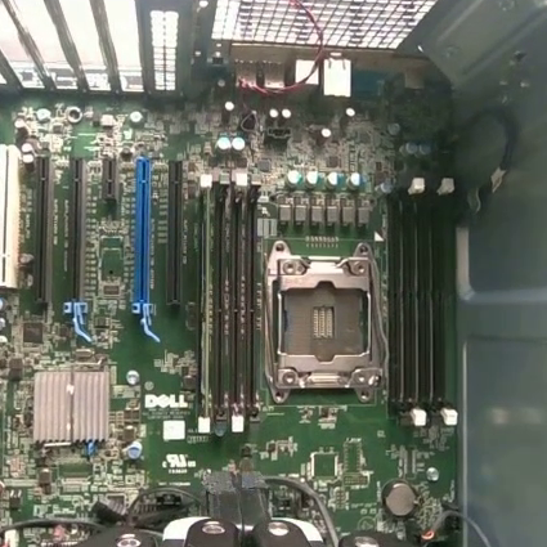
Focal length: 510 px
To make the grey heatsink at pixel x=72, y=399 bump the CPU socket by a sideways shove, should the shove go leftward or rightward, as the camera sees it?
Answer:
rightward
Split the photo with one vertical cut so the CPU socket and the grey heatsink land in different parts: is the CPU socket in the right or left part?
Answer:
right
